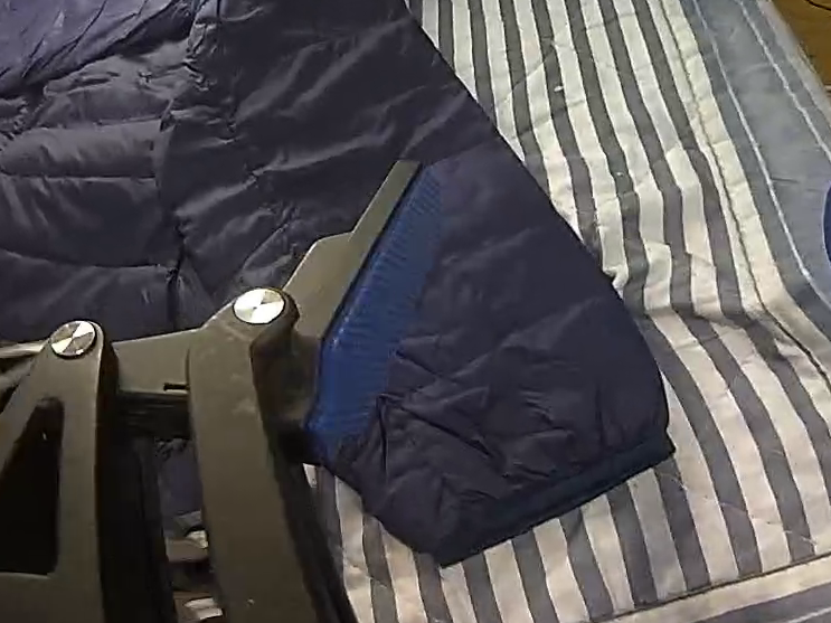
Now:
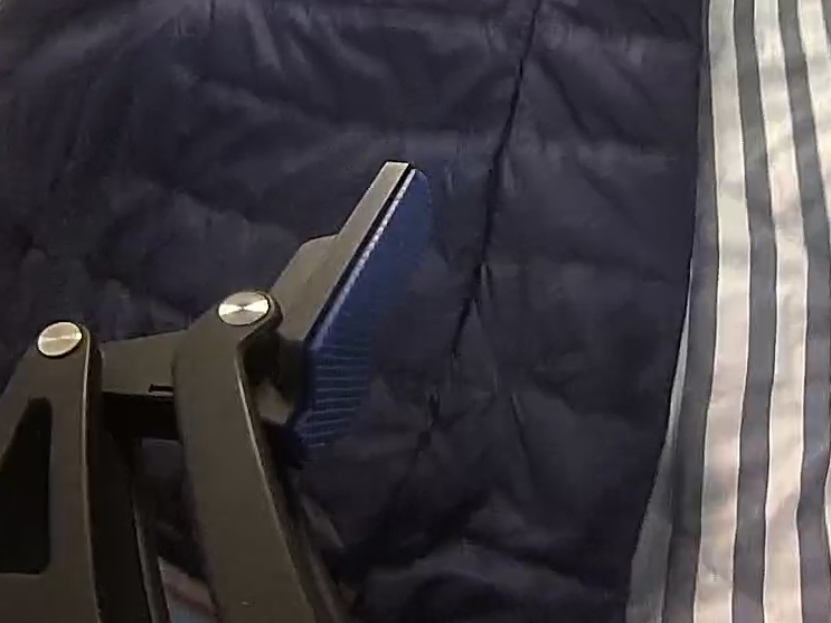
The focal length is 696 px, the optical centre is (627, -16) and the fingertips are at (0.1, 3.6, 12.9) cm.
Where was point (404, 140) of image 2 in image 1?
[118, 272]
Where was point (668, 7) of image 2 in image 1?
[289, 144]
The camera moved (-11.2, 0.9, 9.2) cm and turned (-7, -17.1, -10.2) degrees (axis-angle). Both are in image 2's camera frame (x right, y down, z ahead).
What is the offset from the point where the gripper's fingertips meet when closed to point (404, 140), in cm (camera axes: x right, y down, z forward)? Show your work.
Match in image 1: (118, 272)
Lens distortion: too large to triangulate
Estimated depth ≈ 28.3 cm
Right of the camera ≈ -9.6 cm
Down from the camera ≈ 6.7 cm
From the fingertips = (right, down, depth) - fingertips = (-9.6, 6.7, 28.3) - (0.1, 3.6, 12.9) = (-9.7, 3.1, 15.4) cm
Is that point where the fingertips would close? no
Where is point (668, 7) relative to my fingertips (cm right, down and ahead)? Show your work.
Match in image 1: (289, 144)
Lens distortion: too large to triangulate
Estimated depth ≈ 32.1 cm
Right of the camera = (x - centre x) · depth / focal length = (668 - 627) · 32.1 / 696 = 1.9 cm
Down from the camera = (y - centre y) · depth / focal length = (7 - (-16)) · 32.1 / 696 = 1.1 cm
From the fingertips = (right, down, depth) - fingertips = (1.9, 1.1, 32.1) - (0.1, 3.6, 12.9) = (1.8, -2.5, 19.2) cm
Is that point where the fingertips would close? no
